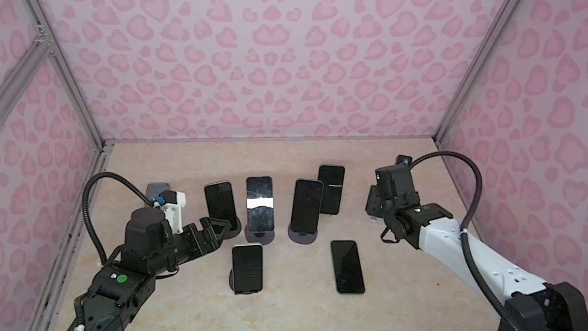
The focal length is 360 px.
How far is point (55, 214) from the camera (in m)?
1.013
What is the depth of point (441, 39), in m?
0.990
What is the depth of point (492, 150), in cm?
101.9
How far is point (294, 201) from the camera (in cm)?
92.2
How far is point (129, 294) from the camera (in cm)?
53.6
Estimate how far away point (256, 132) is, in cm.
123.9
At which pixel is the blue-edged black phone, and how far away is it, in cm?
(308, 197), 92.0 cm
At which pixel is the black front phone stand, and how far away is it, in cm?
(235, 292), 86.1 cm
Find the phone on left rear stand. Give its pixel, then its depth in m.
(220, 198), 0.913 m
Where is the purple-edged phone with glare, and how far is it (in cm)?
(260, 201), 94.1 cm
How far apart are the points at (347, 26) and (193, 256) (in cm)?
72.6
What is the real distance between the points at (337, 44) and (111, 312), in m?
0.863
